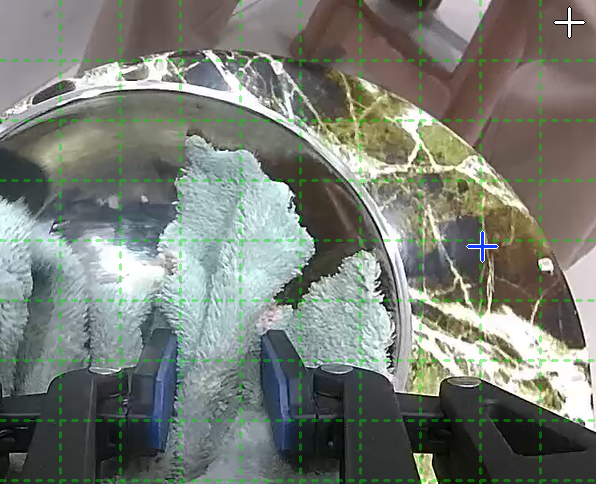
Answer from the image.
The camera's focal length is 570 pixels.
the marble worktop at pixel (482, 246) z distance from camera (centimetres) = 24.7
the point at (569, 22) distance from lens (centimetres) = 44.7
